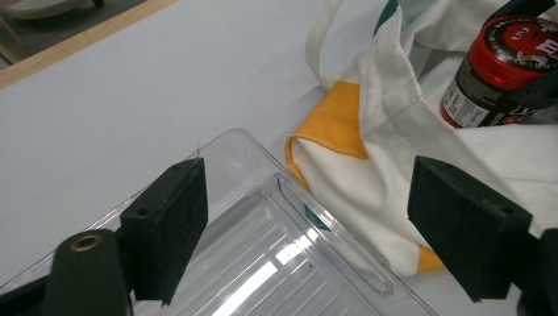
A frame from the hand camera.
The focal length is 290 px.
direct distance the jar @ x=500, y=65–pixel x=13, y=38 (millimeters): 1851
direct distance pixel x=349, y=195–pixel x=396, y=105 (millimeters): 61
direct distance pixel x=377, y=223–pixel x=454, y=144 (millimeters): 63
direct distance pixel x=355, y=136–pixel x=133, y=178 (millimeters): 193
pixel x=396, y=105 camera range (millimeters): 155
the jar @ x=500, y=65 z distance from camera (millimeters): 188
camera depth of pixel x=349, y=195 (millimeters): 181
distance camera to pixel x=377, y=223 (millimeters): 175
